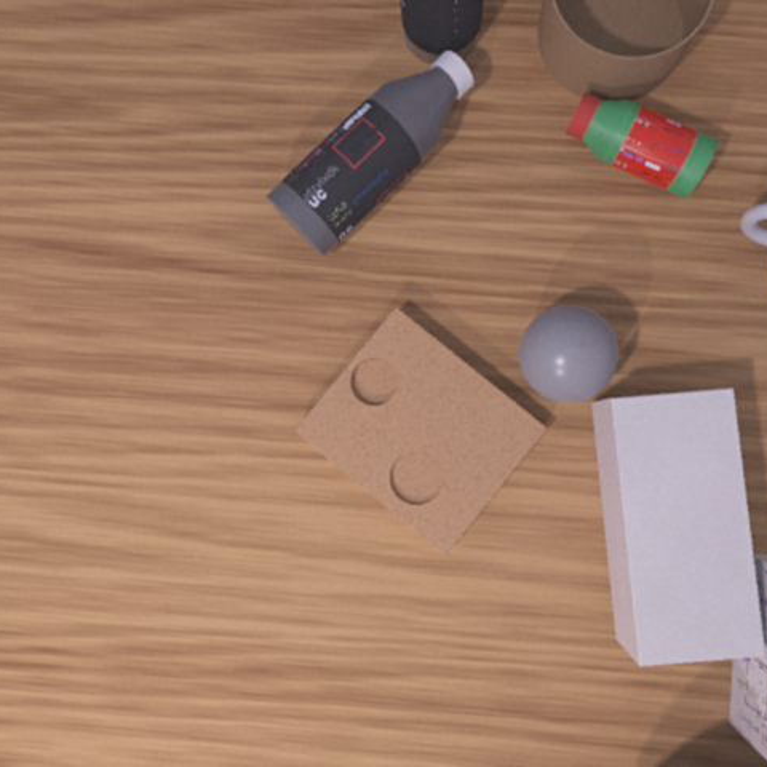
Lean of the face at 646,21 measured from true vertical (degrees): 90°
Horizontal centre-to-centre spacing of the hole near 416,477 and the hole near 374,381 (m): 0.07m
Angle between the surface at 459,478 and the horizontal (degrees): 0°
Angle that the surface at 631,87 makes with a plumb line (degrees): 1°
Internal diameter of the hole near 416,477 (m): 0.04m
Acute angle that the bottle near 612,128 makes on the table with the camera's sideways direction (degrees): 26°
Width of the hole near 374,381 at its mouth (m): 0.03m
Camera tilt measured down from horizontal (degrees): 83°
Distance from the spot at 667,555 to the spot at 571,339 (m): 0.15m
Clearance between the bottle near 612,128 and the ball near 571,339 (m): 0.11m
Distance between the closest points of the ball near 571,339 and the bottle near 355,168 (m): 0.14m
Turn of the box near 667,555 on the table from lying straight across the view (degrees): 85°
